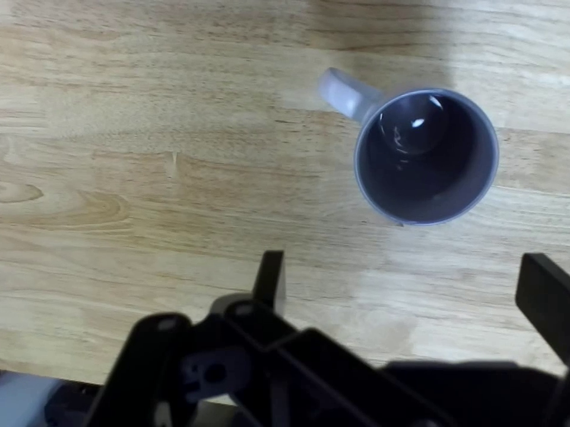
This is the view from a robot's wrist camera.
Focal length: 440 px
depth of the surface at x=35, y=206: 0.486 m
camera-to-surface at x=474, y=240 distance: 0.397 m
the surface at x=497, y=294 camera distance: 0.415 m
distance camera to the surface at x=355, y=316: 0.460 m
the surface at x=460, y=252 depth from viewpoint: 0.404 m
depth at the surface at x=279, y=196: 0.420 m
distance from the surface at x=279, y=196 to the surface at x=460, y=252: 0.182 m
